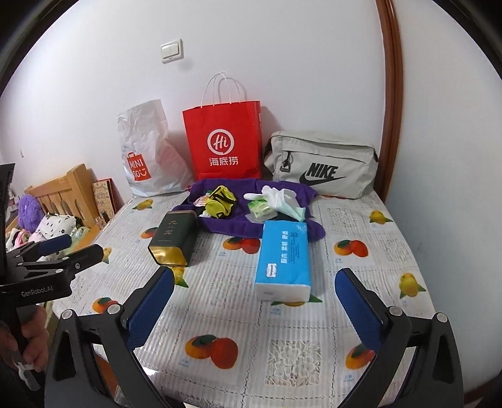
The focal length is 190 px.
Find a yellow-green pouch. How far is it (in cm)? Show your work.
Position in the image: (221, 201)
Endpoints: (210, 193), (230, 214)
Apparent span = sqrt((230 - 210)^2 + (214 - 193)^2) = 29 px
True span: about 7.6 cm
Depth = focal length * true span / apparent span = 190 * 7.6 / 29 = 49.8 cm
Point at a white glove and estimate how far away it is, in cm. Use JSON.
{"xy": [279, 196], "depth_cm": 43.7}
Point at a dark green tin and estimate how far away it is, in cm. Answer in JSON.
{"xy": [176, 238], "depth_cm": 35.9}
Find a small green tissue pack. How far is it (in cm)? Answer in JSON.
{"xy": [262, 212], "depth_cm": 45.1}
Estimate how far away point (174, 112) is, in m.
0.62
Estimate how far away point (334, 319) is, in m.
0.27
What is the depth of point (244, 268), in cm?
37.6
